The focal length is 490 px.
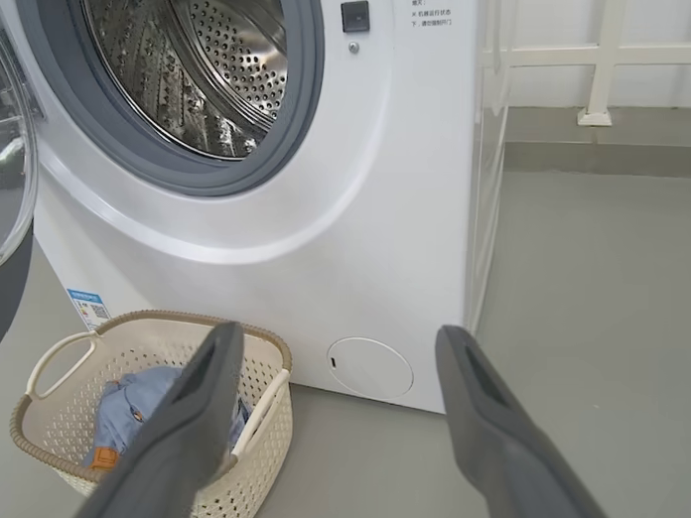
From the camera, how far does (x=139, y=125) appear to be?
0.558 m

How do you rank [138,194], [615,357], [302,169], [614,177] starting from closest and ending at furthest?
1. [302,169]
2. [138,194]
3. [615,357]
4. [614,177]

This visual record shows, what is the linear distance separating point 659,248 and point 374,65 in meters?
0.700

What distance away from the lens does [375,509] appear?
51.9cm

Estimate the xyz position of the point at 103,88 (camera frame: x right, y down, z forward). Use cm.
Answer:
(-27.3, -19.2, 53.7)

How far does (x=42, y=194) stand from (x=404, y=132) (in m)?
0.471

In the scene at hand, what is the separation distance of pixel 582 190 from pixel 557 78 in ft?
0.926

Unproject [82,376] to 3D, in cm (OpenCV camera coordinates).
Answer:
(-32.2, 14.4, 58.5)

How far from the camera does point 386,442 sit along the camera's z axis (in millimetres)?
586

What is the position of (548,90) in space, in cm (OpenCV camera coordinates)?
(46.9, -39.2, 115.9)

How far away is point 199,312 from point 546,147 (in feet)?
2.820

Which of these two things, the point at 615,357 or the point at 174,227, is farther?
the point at 615,357

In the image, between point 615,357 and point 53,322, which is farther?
point 53,322

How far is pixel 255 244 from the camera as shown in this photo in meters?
0.543

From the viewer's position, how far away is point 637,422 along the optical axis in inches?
22.72

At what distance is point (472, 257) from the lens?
1.467 feet

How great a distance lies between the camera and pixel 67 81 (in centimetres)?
49.6

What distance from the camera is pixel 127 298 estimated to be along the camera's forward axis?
2.172 feet

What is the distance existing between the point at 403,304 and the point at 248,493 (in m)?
0.239

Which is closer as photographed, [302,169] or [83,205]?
[302,169]

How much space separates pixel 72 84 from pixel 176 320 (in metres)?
0.301

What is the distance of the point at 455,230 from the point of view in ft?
1.409

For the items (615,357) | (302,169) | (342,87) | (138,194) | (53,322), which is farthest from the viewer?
(53,322)
